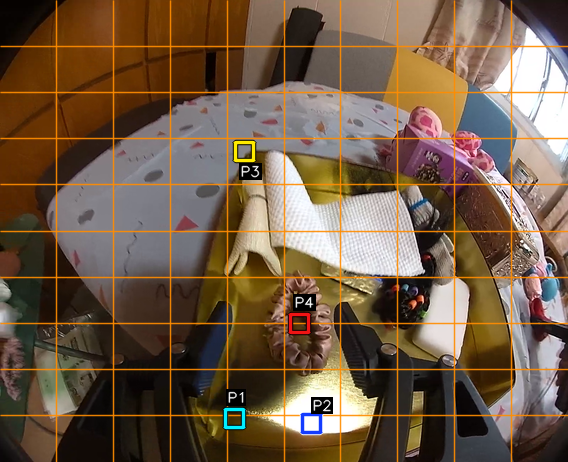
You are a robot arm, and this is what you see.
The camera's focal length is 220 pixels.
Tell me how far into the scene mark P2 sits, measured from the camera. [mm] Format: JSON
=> {"result_mm": 119}
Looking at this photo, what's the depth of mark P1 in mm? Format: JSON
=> {"result_mm": 117}
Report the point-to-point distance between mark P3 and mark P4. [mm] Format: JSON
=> {"result_mm": 278}
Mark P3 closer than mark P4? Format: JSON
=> {"result": false}
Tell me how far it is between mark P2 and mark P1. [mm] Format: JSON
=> {"result_mm": 55}
